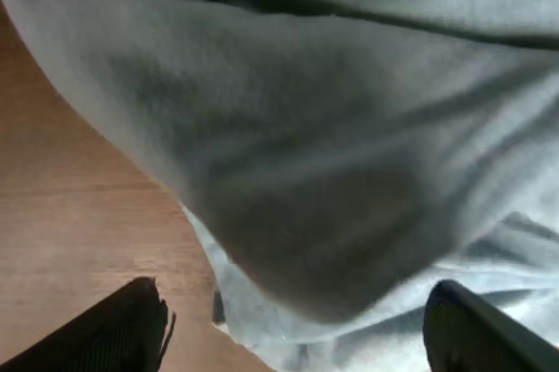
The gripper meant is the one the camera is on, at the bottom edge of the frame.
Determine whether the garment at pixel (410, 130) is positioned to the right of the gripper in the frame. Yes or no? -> Yes.
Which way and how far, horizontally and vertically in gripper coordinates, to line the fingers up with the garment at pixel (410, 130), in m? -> 0.03 metres right and 0.04 metres up.
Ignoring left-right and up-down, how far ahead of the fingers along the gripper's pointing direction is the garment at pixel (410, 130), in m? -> 0.05 metres forward.
